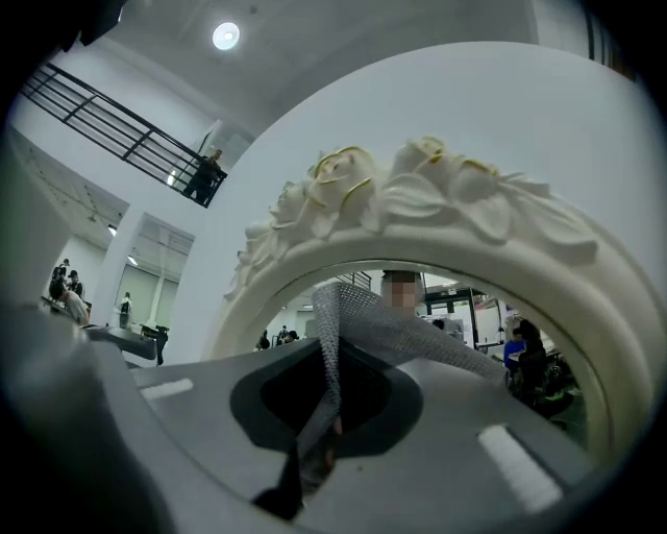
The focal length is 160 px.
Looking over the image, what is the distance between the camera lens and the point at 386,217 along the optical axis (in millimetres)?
85

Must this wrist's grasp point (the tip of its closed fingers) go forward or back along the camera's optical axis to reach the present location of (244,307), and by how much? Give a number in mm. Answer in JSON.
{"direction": "forward", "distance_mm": 62}

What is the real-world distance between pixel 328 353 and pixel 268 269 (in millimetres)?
96

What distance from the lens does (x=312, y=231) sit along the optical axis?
0.387 ft

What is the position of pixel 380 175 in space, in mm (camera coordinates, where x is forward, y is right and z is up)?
(84, 27, 51)

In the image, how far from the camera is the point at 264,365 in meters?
0.062

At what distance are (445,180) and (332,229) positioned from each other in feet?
0.242

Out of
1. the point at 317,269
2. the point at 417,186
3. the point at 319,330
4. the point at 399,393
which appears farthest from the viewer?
the point at 317,269

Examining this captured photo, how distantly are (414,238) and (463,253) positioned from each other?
2.6 centimetres

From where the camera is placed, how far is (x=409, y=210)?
0.248ft

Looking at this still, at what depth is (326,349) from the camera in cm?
9.3

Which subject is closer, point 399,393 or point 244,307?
point 399,393

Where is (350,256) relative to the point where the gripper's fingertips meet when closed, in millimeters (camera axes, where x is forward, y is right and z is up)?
(10, 19, 58)

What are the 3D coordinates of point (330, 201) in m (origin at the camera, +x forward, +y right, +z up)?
(0.102, -0.002, 0.041)

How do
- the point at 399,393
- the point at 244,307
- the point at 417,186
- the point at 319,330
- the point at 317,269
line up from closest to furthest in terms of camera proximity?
the point at 399,393, the point at 417,186, the point at 319,330, the point at 317,269, the point at 244,307

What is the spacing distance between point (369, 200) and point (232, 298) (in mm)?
185

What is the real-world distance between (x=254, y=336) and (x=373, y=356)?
0.192 metres

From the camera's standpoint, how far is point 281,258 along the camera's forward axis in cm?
13.7

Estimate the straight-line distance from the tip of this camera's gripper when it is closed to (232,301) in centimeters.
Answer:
13.4

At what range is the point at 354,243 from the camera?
0.104 m

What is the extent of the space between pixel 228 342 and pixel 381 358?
0.208 meters

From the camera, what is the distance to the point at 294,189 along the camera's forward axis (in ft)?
0.387

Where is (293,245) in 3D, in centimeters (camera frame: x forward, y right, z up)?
(13.1, -3.5, 1.4)

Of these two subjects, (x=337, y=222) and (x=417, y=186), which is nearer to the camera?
(x=417, y=186)

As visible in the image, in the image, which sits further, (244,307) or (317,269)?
(244,307)

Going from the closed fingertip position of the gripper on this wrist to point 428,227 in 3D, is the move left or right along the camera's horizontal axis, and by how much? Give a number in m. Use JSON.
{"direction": "right", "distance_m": 0.054}

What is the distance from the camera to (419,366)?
0.063 metres
